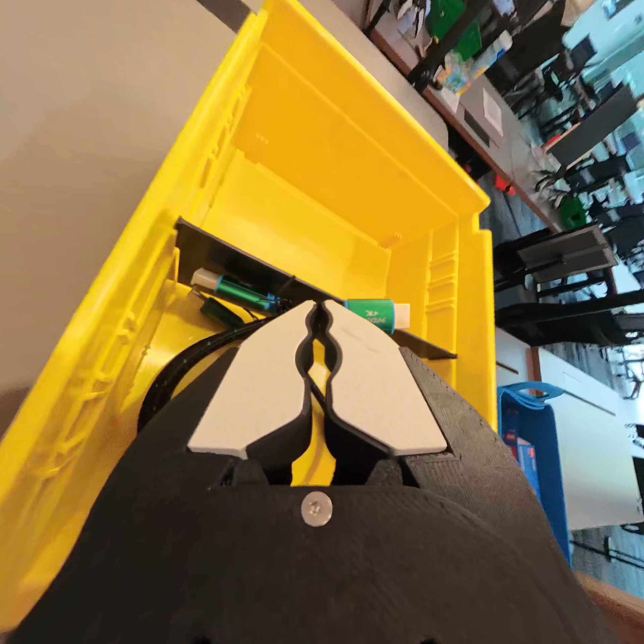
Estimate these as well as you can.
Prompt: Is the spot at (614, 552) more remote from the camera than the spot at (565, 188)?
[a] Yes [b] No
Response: a

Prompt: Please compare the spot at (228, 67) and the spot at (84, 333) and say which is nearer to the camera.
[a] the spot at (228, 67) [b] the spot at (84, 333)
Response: b

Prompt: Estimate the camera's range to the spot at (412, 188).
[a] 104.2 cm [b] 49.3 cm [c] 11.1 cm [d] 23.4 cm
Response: d

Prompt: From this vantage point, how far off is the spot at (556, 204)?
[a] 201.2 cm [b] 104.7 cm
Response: a

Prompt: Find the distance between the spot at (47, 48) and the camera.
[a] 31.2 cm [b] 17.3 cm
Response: b

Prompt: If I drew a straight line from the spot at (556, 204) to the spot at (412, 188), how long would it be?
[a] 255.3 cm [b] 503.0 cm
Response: a

